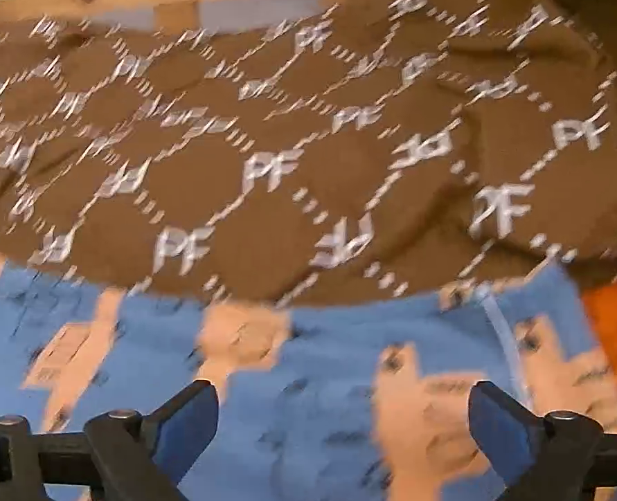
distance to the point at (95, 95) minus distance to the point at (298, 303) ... 20.6 cm
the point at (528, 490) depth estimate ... 6.3 cm
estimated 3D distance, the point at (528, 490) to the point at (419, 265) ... 19.7 cm
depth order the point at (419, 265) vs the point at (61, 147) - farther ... The point at (61, 147)
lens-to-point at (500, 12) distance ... 33.3 cm
